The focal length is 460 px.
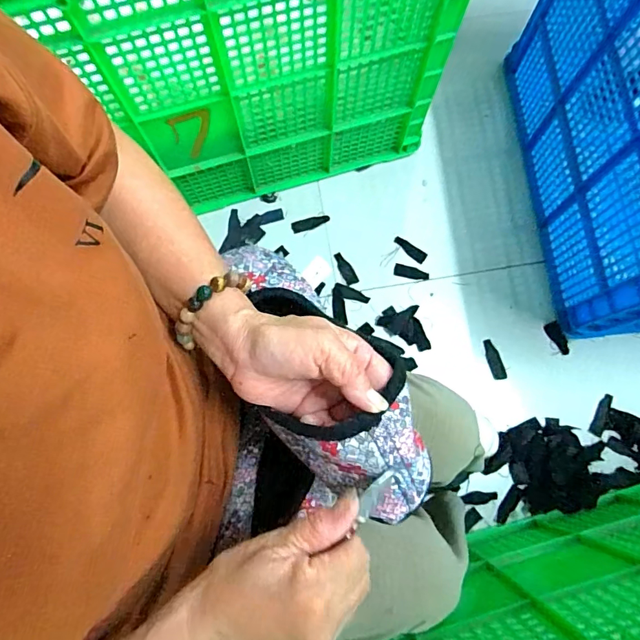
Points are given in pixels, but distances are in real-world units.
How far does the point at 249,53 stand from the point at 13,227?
53.4 cm

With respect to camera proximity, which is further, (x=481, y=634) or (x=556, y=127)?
(x=556, y=127)

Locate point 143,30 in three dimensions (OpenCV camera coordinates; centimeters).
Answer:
(-20.4, -33.4, 53.0)

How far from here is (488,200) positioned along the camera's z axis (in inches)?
38.20

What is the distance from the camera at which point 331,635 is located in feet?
0.816

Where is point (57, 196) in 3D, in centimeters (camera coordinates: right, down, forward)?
(-11.0, -5.2, 19.2)

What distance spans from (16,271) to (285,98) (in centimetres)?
61.6

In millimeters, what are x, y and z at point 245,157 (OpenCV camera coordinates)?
(-130, -286, 807)

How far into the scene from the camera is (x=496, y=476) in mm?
844

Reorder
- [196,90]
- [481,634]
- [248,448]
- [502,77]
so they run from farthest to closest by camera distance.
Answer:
[502,77] > [196,90] > [481,634] > [248,448]

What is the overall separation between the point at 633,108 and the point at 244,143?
1.954ft

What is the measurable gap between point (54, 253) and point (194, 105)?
1.789 ft

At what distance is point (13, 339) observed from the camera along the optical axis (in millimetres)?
193

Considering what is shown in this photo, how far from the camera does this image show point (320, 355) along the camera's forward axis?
265 millimetres

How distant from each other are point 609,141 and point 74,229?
813 millimetres

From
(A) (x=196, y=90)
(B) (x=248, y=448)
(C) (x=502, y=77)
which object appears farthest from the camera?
(C) (x=502, y=77)

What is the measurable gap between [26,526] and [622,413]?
3.219 feet

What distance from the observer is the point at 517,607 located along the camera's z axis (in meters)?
0.526

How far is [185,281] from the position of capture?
301 mm

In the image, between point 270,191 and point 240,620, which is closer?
point 240,620

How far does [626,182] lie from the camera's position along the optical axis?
693mm

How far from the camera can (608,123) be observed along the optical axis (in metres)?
0.730

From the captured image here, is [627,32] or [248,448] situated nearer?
[248,448]
